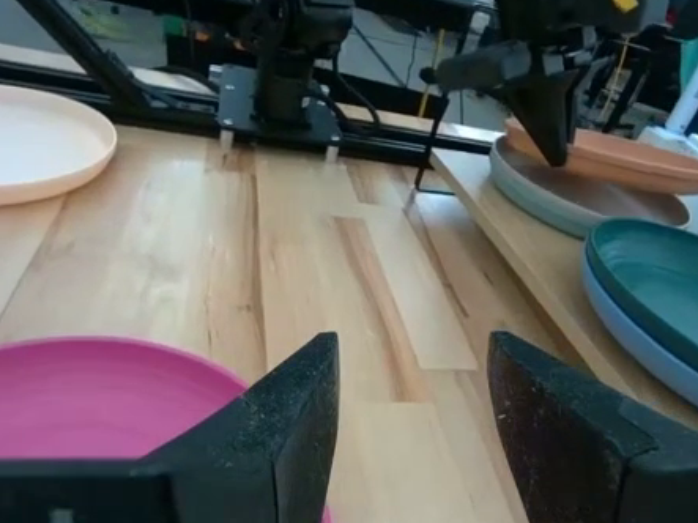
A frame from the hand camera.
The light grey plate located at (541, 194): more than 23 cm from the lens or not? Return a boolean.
true
